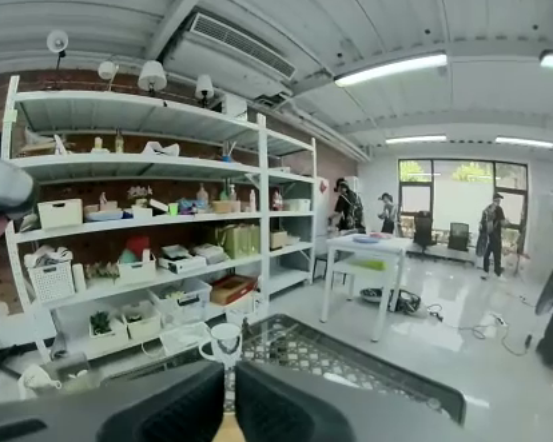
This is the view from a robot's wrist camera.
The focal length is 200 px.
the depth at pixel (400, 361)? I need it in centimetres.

approx. 125.5 centimetres

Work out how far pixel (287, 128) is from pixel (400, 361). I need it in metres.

approx. 3.458 metres

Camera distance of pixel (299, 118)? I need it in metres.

approx. 3.295 metres

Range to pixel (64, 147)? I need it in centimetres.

approx. 85.2 centimetres

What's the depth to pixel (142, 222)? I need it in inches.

approx. 44.2 inches

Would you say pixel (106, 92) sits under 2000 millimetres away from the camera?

yes

